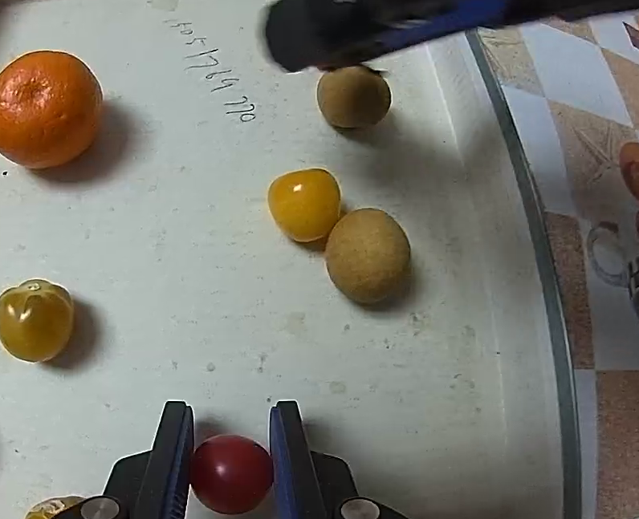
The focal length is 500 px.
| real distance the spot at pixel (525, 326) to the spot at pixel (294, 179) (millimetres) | 85 |
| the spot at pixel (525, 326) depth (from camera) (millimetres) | 147 |
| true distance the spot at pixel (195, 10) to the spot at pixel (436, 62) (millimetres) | 105 |
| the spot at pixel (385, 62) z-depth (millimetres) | 197 |
